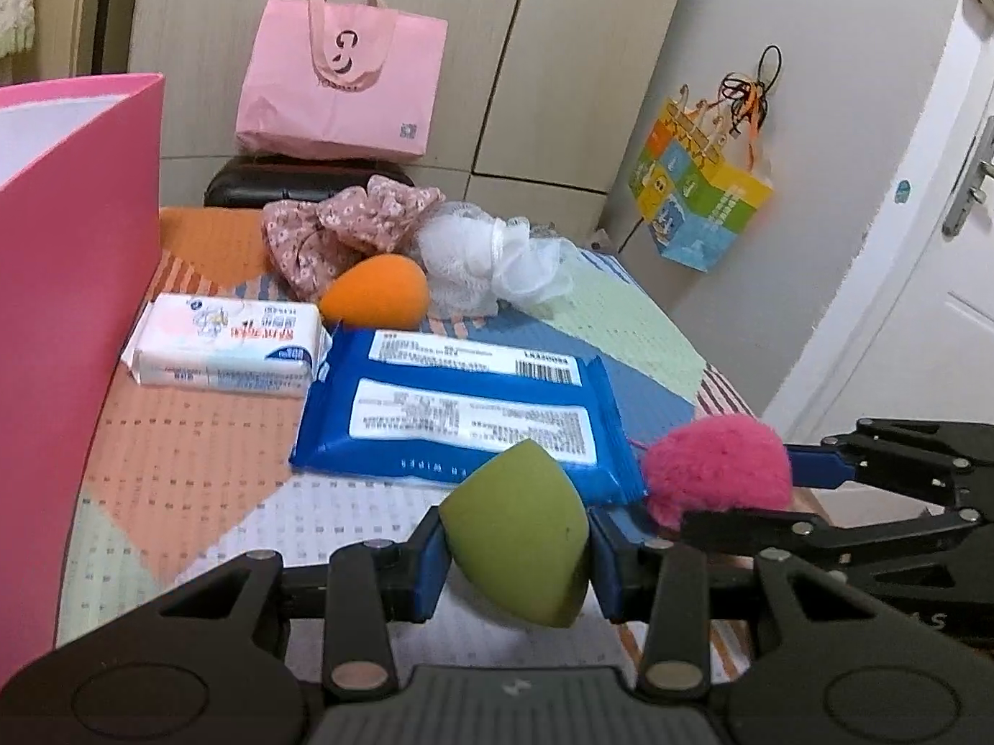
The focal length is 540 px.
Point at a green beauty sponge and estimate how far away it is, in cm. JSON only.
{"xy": [516, 517], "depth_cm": 12.7}
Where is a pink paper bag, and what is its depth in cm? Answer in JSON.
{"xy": [341, 79], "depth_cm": 70.8}
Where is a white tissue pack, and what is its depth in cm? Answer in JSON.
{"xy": [237, 345], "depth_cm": 19.3}
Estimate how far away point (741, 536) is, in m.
0.166
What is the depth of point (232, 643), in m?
0.061
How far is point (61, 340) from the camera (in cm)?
12.5
